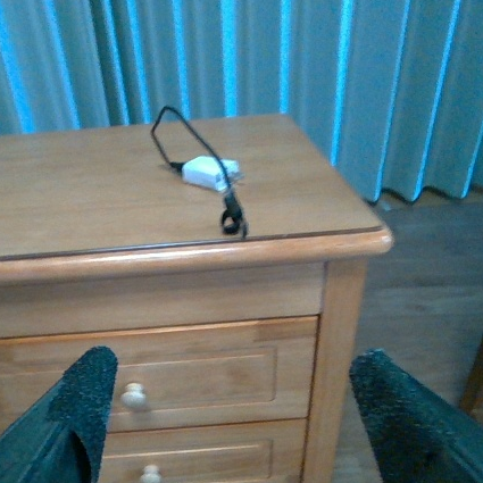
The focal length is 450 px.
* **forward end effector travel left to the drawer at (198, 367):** 26.1 cm
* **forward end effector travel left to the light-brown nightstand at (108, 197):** 35.7 cm
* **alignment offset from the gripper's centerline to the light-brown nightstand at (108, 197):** Left 9.0 cm and down 10.8 cm
